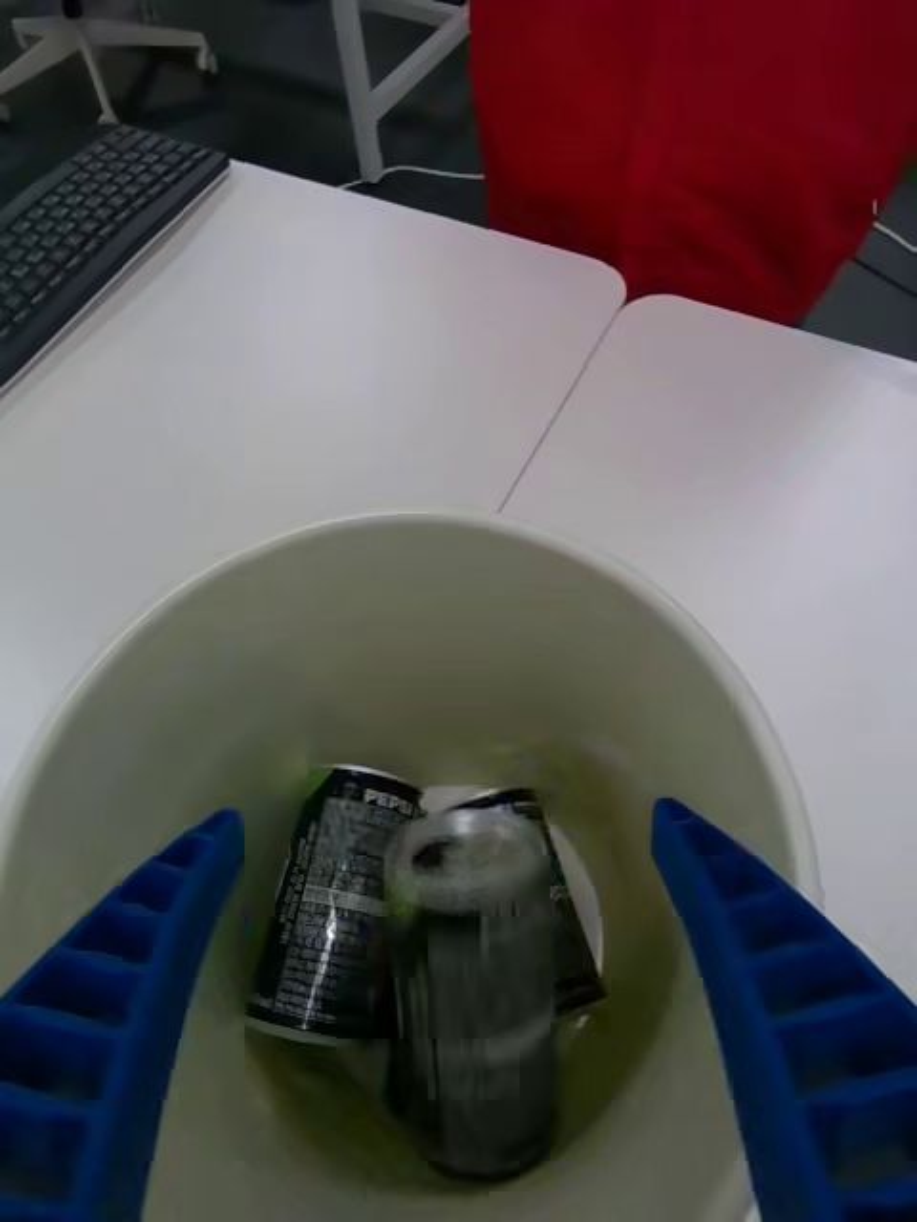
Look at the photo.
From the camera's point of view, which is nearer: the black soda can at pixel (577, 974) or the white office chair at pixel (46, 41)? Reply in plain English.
From the camera's viewpoint, the closer of the black soda can at pixel (577, 974) and the white office chair at pixel (46, 41) is the black soda can.
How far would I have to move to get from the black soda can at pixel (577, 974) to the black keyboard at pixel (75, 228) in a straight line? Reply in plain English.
Measured point to point, the black soda can at pixel (577, 974) and the black keyboard at pixel (75, 228) are 729 millimeters apart.
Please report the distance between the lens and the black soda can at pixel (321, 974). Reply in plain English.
Seen from the camera, the black soda can at pixel (321, 974) lies at a depth of 282 millimeters.
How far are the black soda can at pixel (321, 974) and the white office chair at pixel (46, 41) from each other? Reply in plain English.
The white office chair at pixel (46, 41) lies at a distance from the black soda can at pixel (321, 974) of about 3354 millimeters.
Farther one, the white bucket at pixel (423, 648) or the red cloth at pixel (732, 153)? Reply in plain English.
In terms of distance to the camera, between the white bucket at pixel (423, 648) and the red cloth at pixel (732, 153) the larger belongs to the red cloth.
